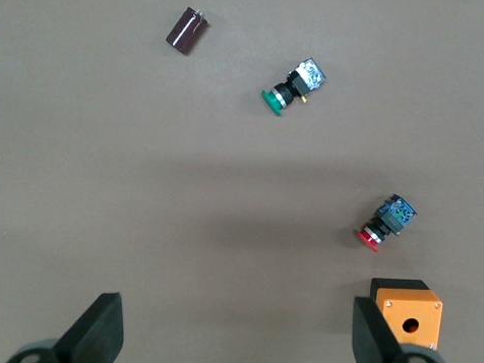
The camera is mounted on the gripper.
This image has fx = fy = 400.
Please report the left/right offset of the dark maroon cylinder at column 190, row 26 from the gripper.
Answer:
left: 8.0 centimeters
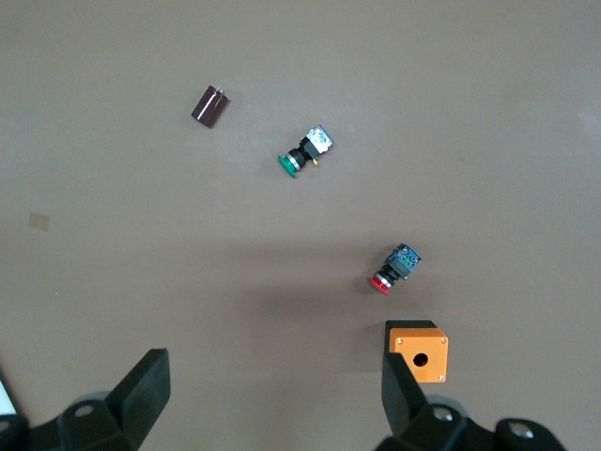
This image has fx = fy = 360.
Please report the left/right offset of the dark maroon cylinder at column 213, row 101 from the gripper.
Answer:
left: 11.1 centimeters
